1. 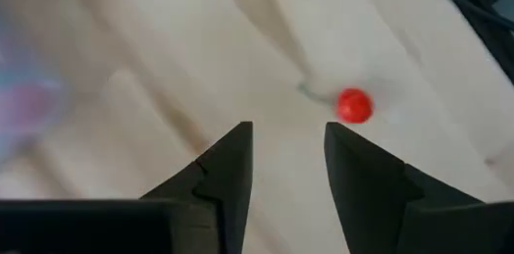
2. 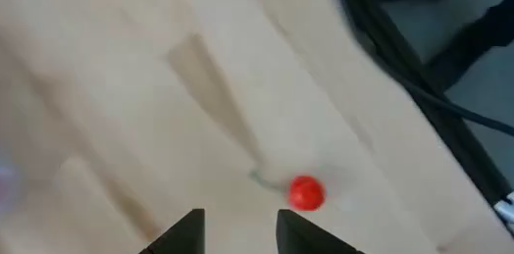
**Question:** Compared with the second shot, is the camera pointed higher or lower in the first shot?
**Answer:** Lower

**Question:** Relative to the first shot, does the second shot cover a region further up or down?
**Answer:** Up

